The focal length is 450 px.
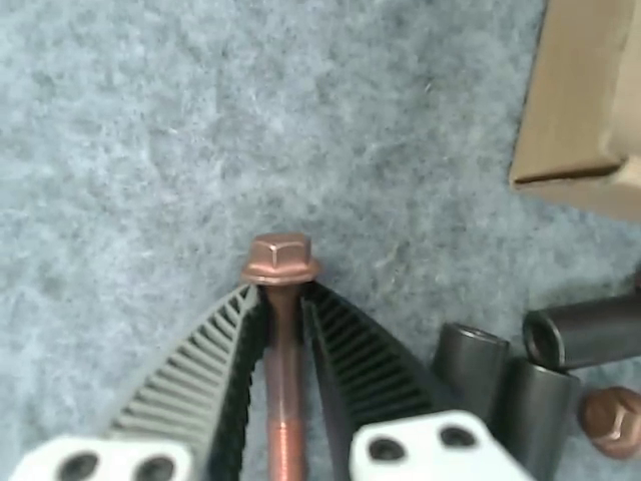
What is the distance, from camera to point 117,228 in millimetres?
121

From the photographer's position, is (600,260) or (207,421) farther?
(600,260)

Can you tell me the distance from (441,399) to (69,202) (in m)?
0.10

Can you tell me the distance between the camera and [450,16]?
0.13 metres

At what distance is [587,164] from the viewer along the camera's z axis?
0.10 meters

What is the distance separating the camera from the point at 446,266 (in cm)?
12.9

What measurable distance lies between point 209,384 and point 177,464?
2.1cm

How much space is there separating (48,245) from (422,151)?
104 mm

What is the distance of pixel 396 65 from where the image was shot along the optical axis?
13.0 cm

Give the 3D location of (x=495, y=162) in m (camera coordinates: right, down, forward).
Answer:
(0.051, -0.023, 0.131)

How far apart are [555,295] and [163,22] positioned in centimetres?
13.4

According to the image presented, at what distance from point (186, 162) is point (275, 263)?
4.2 centimetres

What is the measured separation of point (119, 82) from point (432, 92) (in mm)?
87

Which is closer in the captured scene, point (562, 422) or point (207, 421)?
point (207, 421)

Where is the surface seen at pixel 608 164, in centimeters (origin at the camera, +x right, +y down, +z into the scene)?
(5.8, -1.6, 9.1)

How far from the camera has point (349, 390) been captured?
0.09 metres

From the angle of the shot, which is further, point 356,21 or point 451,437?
point 356,21

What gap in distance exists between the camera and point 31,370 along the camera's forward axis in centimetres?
11.7

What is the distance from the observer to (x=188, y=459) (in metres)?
0.07

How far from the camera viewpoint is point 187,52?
0.12 m

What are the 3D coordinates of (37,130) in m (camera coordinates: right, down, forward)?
(-0.074, -0.030, 0.120)
